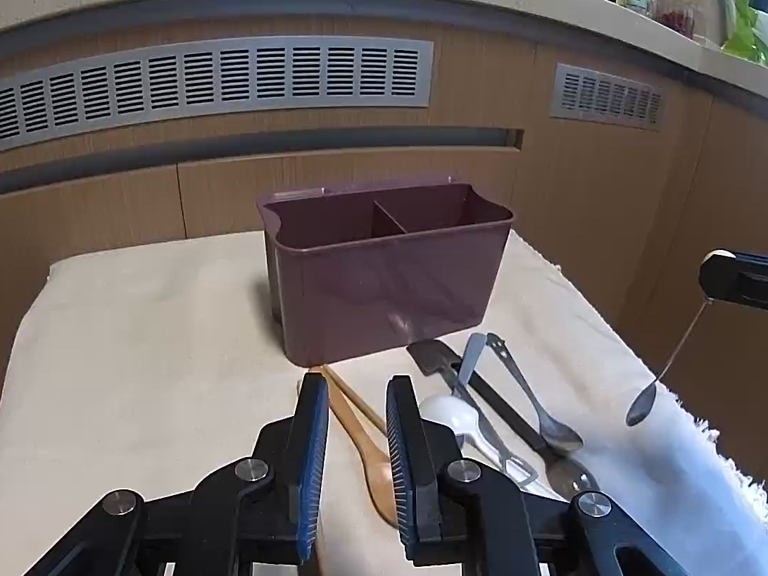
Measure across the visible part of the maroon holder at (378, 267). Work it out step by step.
Physical size ≈ 13.2 cm
Edges: (382, 183), (403, 345)
Apparent size = √((403 - 382)² + (345 - 183)²) = 163 px
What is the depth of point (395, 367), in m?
0.327
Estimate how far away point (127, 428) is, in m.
0.257
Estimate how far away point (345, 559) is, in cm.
19.8
